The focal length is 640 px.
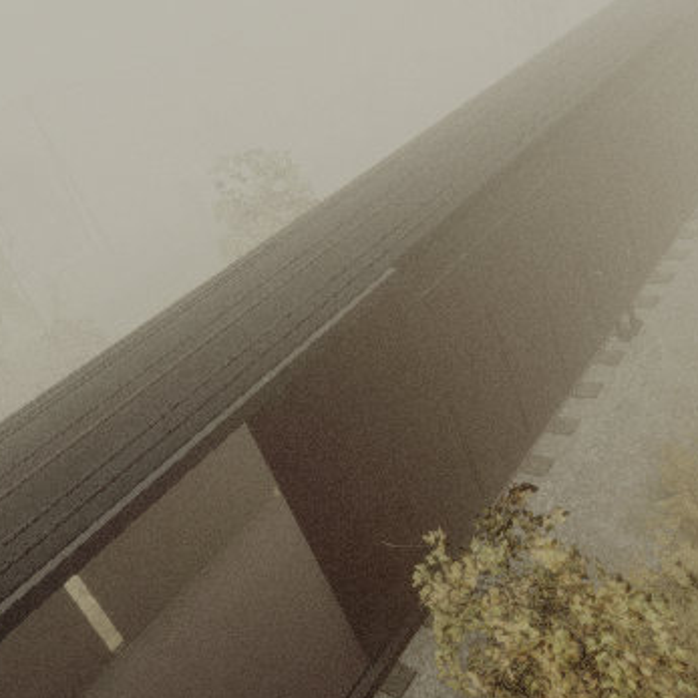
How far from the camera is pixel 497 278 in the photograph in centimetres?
870

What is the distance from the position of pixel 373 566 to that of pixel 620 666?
2.50 m

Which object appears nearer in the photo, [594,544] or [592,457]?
[594,544]

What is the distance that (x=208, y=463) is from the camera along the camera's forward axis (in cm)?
938

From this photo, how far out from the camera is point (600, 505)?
9861 millimetres

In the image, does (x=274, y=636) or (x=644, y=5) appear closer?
(x=274, y=636)

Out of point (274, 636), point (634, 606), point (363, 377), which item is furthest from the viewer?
point (274, 636)

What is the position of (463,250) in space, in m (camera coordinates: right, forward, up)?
(1.36, 8.11, 1.22)

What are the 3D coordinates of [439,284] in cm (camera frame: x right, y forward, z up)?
(101, 769, 76)

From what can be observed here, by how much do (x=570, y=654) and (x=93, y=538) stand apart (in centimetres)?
385

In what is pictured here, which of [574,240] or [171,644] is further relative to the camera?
[574,240]

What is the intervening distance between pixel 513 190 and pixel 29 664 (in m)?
8.64

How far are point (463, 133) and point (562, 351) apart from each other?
3.66m

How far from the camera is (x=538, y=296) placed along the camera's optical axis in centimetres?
950

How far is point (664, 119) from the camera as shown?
12893 mm

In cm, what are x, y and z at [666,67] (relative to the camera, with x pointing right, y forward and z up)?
(594, 1290, 536)

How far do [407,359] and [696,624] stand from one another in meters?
4.53

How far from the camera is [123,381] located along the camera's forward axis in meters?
6.24

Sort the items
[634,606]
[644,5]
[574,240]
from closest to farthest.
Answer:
[634,606] → [574,240] → [644,5]

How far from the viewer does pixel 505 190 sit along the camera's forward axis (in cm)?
879

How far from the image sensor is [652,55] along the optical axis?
12.4 m

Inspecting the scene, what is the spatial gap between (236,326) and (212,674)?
4.26 metres

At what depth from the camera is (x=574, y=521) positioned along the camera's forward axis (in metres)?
9.76
